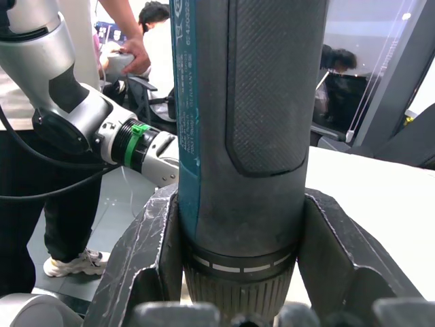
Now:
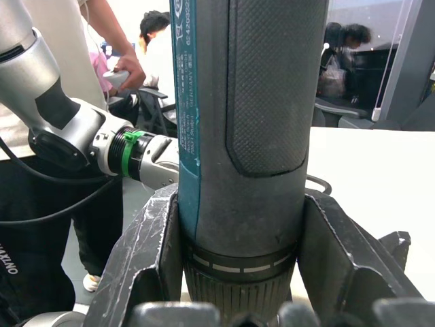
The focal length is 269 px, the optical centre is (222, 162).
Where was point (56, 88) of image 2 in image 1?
[69, 72]
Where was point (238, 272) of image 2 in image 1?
moved
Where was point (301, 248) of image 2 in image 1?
on the gripper
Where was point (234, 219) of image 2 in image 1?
moved
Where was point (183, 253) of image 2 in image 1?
on the gripper
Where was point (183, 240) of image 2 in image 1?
on the gripper
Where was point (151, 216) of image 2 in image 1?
on the gripper
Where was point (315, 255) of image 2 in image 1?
on the gripper
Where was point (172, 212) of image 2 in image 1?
on the gripper
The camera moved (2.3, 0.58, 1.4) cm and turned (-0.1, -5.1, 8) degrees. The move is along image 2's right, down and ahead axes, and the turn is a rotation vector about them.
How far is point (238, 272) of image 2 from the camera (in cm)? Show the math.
Match in image 1: it moved, so can't triangulate
Depth by eye ≈ 7.4 cm
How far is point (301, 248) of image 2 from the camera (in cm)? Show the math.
Match in image 1: it moves with the camera, so can't triangulate
Depth by eye ≈ 8.2 cm
